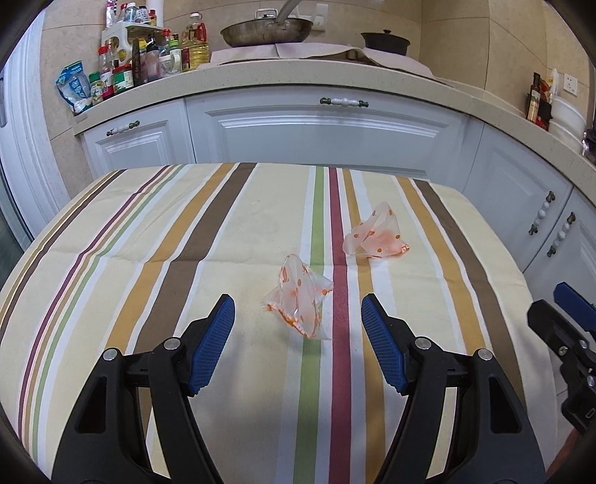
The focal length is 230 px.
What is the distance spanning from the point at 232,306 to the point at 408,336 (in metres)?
0.090

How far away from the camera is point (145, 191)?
302 mm

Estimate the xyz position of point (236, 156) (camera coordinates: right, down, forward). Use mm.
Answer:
(-166, -221, 562)

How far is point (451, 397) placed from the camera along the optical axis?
0.342ft

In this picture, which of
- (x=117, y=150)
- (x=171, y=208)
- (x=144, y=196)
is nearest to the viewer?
(x=171, y=208)

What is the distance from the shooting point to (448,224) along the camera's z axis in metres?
0.248

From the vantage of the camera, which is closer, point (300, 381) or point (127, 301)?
point (300, 381)

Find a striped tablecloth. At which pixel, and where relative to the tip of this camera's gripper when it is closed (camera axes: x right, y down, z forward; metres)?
[149,260], offset (-0.150, -0.014, 0.065)

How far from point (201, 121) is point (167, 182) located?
0.884 feet

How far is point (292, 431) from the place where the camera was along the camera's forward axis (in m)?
0.100

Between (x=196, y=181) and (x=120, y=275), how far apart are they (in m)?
0.188

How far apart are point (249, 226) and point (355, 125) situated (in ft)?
1.455

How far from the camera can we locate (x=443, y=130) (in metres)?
0.524

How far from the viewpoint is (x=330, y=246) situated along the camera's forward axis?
0.216m

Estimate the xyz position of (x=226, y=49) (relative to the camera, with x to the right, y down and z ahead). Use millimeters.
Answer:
(-227, -594, 501)

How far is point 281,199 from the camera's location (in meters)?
0.276

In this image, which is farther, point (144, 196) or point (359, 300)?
point (144, 196)

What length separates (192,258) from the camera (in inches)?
7.90
